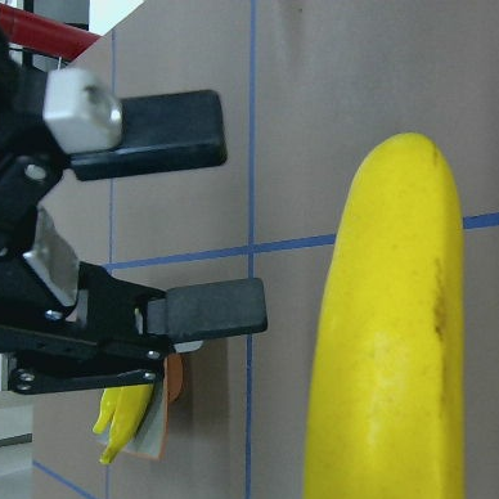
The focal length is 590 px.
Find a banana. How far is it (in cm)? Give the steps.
Location: (386, 417)
Endpoints: (313, 375), (462, 375)
Apparent size = 462 - 313 = 149 px
Actual size ≈ 3.8 cm
Depth = focal length * actual size / apparent size = 590 * 3.8 / 149 = 15.0 cm
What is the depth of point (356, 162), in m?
0.573
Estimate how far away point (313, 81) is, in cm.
62.0
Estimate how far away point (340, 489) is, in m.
0.141
